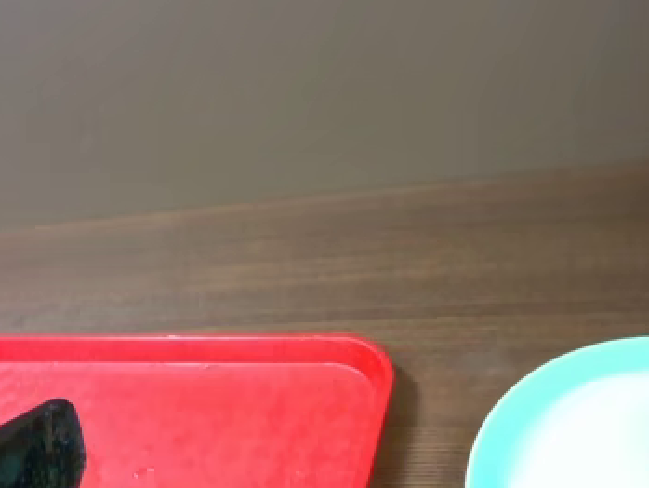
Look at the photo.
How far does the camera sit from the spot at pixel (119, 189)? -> 71.2 cm
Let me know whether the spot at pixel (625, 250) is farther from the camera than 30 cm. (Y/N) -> Y
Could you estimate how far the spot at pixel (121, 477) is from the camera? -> 36.0 cm
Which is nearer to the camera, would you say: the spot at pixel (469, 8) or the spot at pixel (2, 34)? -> The spot at pixel (469, 8)
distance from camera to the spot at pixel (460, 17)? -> 53.1 cm
